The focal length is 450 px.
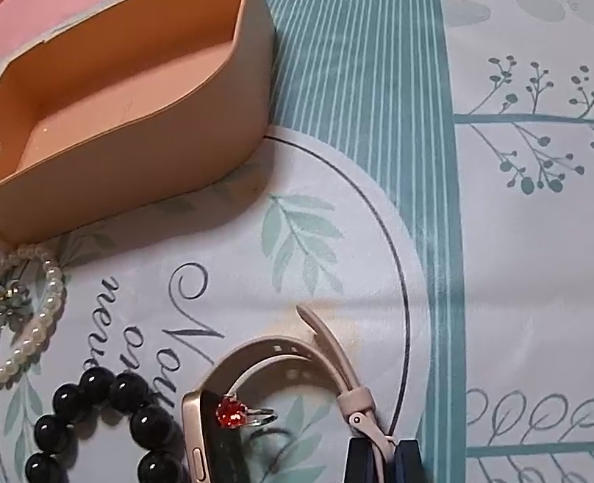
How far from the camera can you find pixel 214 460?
0.114 m

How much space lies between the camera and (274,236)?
0.167 m

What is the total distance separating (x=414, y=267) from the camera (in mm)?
146

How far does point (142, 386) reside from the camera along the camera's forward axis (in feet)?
0.469

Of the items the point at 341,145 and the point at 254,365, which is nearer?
the point at 254,365

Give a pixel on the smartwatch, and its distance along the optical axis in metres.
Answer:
(220, 472), 0.114 metres

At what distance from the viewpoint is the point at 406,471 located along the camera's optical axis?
0.094 m

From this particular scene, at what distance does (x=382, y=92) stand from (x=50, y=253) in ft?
0.556

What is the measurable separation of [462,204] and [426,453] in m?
0.087

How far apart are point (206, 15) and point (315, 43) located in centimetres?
7.0

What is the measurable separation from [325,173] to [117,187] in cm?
8.7

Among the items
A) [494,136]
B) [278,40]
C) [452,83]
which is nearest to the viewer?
[494,136]

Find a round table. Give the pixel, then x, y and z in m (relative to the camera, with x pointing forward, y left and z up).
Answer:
(580,281), at (0.128, -0.093, -0.009)

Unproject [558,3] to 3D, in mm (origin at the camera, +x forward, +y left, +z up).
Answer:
(207, -139, 151)

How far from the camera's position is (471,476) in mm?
109

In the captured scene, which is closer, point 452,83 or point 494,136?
point 494,136

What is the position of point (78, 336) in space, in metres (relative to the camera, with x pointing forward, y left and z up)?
(0.173, 0.094, -0.034)

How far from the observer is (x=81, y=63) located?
257 mm

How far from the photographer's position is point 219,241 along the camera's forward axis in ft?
0.568
